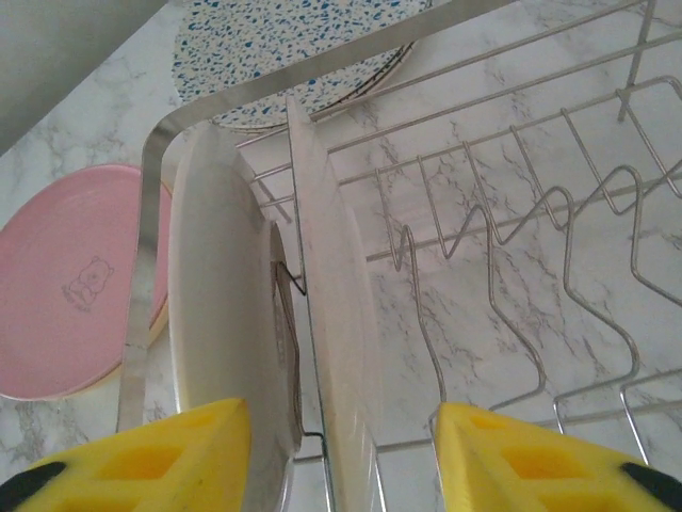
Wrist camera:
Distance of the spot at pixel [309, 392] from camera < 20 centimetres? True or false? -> false
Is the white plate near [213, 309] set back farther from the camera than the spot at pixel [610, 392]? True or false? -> false
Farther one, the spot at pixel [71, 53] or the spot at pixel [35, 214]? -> spot at pixel [71, 53]
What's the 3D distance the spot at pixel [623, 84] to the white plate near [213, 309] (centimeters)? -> 30.3
